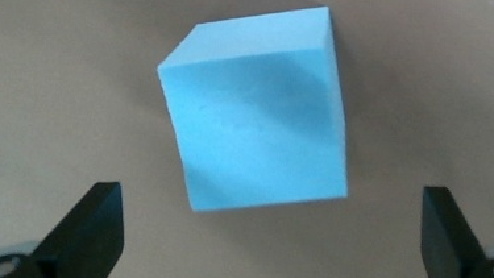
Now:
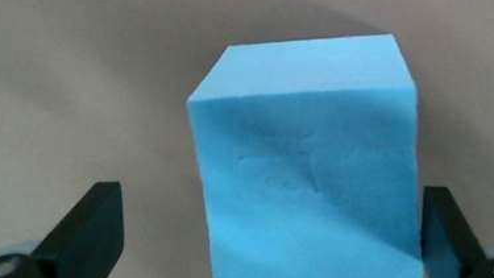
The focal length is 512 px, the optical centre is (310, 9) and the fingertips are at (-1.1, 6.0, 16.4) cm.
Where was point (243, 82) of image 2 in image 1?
[202, 50]
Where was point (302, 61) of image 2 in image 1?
[250, 32]
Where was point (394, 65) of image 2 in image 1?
[317, 31]
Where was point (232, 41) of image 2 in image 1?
[202, 16]
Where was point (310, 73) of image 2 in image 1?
[253, 41]
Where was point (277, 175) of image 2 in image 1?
[230, 119]
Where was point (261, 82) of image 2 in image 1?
[215, 50]
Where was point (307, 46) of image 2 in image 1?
[257, 20]
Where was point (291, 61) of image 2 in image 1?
[242, 33]
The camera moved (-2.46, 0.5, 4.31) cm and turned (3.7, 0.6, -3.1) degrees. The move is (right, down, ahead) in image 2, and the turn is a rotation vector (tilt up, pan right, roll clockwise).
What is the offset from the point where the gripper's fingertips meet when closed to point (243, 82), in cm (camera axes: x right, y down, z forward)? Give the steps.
Same point in image 1: (202, 50)
Lens distortion: small
Corrected for the turn = (202, 50) rotated by (-3.7, -0.6, 3.1) degrees = (193, 77)
Shift in x = 193 - 243 = -50 px
Pixels from centre = 193 - 310 = -117 px
Depth = (focal length * move right - pixels from centre * move ahead) / shift = (512 * (-2.46) - (-117) * 4.31) / (-50) = (-1259.52 - (-504.27)) / (-50) = -755.25 / (-50) = 15.1 cm
Right of the camera = (x - centre x) * depth / focal length = (243 - 310) * 15.1 / 512 = -2.0 cm
Down from the camera = (y - centre y) * depth / focal length = (82 - 9) * 15.1 / 512 = 2.2 cm
From the fingertips = (right, down, depth) - fingertips = (-2.0, 2.2, 15.1) - (-1.1, 6.0, 16.4) = (-0.9, -3.8, -1.3) cm
Between the fingers? no
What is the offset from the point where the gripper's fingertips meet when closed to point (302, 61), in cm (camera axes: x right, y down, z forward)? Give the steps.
Same point in image 1: (250, 32)
Lens distortion: small
Corrected for the turn = (250, 32) rotated by (-3.7, -0.6, 3.1) degrees = (242, 62)
Shift in x = 242 - 302 = -60 px
Pixels from centre = 242 - 310 = -68 px
Depth = (focal length * move right - pixels from centre * move ahead) / shift = (512 * (-2.46) - (-68) * 4.31) / (-60) = (-1259.52 - (-293.08)) / (-60) = -966.44 / (-60) = 16.1 cm
Right of the camera = (x - centre x) * depth / focal length = (302 - 310) * 16.1 / 512 = -0.3 cm
Down from the camera = (y - centre y) * depth / focal length = (61 - 9) * 16.1 / 512 = 1.6 cm
From the fingertips = (right, down, depth) - fingertips = (-0.3, 1.6, 16.1) - (-1.1, 6.0, 16.4) = (0.8, -4.4, -0.3) cm
Between the fingers? no
